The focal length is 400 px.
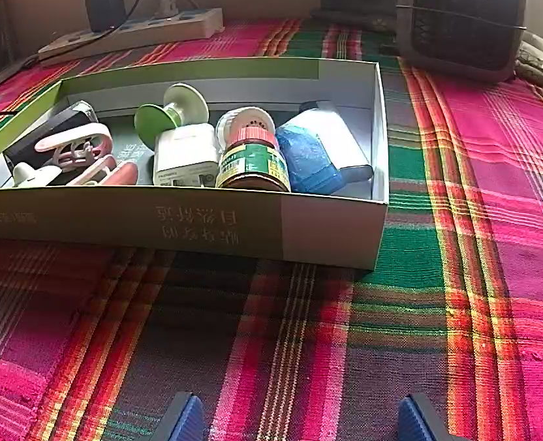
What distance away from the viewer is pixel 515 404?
0.354ft

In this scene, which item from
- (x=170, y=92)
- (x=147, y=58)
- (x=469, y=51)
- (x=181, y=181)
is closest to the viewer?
(x=181, y=181)

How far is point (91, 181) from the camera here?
0.19 m

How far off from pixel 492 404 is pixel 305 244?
9.1 centimetres

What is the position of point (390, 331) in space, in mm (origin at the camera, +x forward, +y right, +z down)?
(135, 43, 39)

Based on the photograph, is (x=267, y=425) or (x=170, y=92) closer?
(x=267, y=425)

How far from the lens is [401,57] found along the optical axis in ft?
1.22

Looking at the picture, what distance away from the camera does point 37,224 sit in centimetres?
17.5

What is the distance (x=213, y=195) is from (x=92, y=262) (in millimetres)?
72

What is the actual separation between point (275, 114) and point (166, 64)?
88 mm

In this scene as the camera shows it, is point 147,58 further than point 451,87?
Yes

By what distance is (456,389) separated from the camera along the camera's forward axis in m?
0.12

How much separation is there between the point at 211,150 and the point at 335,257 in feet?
0.27

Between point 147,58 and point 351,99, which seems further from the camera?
point 147,58

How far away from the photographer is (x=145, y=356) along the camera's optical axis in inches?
5.26

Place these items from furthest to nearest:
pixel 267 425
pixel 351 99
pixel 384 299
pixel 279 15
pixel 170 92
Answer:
pixel 279 15, pixel 351 99, pixel 170 92, pixel 384 299, pixel 267 425

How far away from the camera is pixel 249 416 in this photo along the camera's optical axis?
11.5 cm

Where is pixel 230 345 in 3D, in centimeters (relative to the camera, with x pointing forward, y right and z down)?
(13.5, -1.5, 4.3)

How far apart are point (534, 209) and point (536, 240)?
0.03 metres

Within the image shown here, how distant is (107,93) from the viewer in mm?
284

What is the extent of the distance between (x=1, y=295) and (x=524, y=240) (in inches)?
10.03

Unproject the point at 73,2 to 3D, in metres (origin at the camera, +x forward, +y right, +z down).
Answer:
(0.525, -0.317, -0.369)

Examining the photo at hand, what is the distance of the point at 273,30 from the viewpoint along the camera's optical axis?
46.1cm
